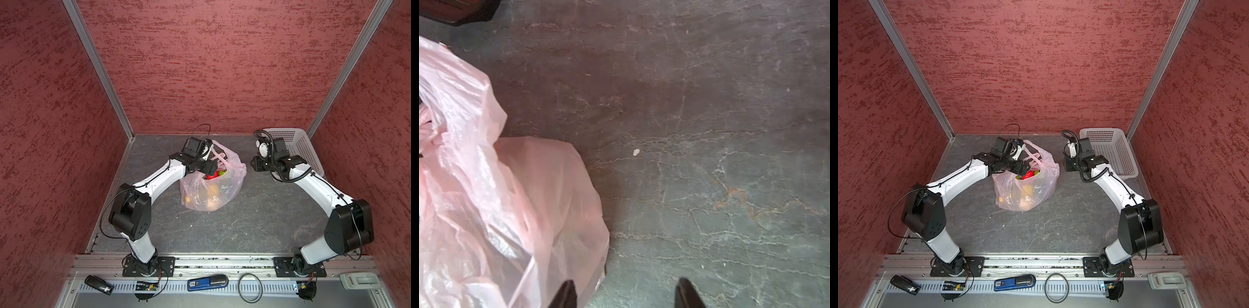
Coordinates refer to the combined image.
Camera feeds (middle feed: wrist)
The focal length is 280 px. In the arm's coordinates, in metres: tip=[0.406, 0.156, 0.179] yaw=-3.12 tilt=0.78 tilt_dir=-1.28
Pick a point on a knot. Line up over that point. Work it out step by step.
Knot: at (422, 133)
Going straight down, the gripper lands at: (664, 251)
Gap right in the image ≈ -0.109 m
Gap up in the image ≈ 0.065 m
Image right, in the arm's axes = (cos(yaw), sin(yaw)) = (cos(-3.12), sin(-3.12)) = (-1.000, -0.022)
Image up, in the arm's axes = (-sin(yaw), cos(yaw)) = (0.022, -1.000)
Move = gap right × image right + gap up × image up = -0.109 × (-1.000, -0.022) + 0.065 × (0.022, -1.000) = (0.110, -0.063) m
Target = tip + move = (0.406, 0.156) + (0.110, -0.063) = (0.516, 0.093) m
Length of the move = √(0.110² + (-0.063)²) = 0.127 m
Lined up before the move (within 0.02 m)? 0.127 ≥ 0.02, so no
